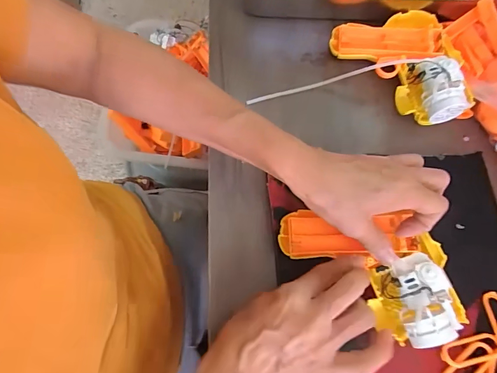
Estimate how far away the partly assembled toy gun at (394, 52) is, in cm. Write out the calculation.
Edges: (331, 53), (459, 53)
Actual size ≈ 14.0 cm
Size in pixels = 459 − 331 = 128 px
Focal length ≈ 360 px
Distance from the camera = focal length × actual size ÷ size in pixels = 360 × 14.0 ÷ 128 = 39.4 cm
